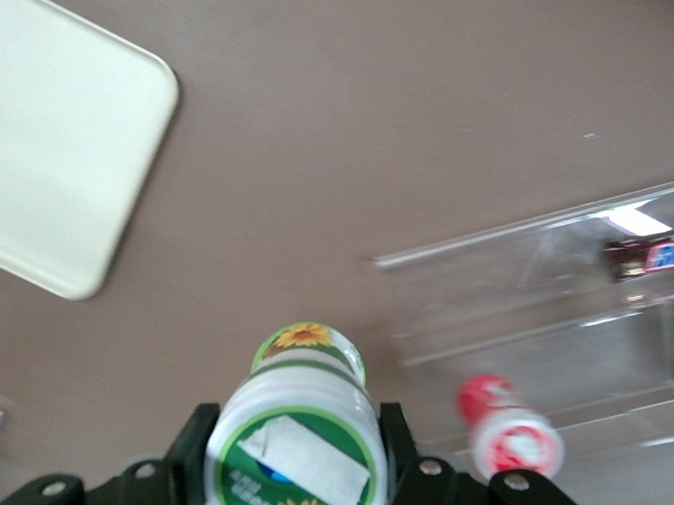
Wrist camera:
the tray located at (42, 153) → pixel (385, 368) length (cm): 42
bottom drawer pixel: No bottom drawer in view
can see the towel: False
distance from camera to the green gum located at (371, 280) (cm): Not in view
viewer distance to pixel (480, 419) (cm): 35
